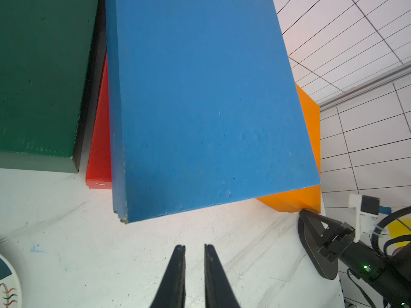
Compute the depth of the green box located at (8, 80) in camera coordinates. In cm, please. Digits only.
18.8
Left or right: where is the green box located at (8, 80) relative to the jaws?
left
on the wrist cam picture how far up or down is the green box located at (8, 80) from where the fingers aim
In cm, please. Digits only. Positive means up.
7.0
